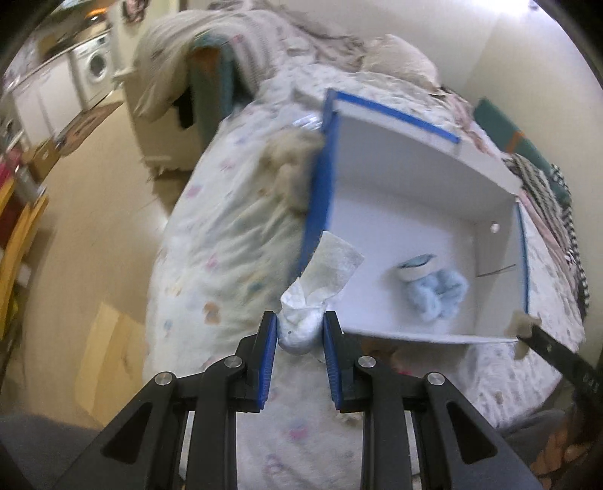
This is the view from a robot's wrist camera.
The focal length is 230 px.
The camera depth at pixel (147, 144) is 29.2in.
Along the camera's viewing axis, pixel (207, 302) is 10.4in out.
In camera coordinates, the bed located at (225, 225) has a depth of 12.5in.
The crumpled white cloth located at (320, 271) has a depth from the camera of 4.7in.
